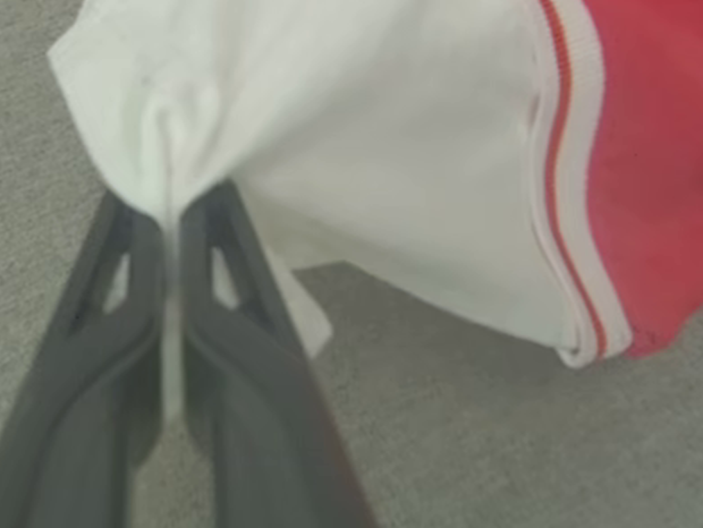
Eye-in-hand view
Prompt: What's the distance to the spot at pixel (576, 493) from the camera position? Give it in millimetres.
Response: 209 millimetres.

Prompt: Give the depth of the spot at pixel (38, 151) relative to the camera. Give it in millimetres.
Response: 246 millimetres.

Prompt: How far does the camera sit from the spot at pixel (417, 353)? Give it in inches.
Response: 8.7 inches.

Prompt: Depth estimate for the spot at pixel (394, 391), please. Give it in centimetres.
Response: 21.6 centimetres.

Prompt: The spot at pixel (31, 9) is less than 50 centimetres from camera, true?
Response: Yes.

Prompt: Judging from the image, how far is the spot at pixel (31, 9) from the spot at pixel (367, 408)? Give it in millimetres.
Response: 175 millimetres.

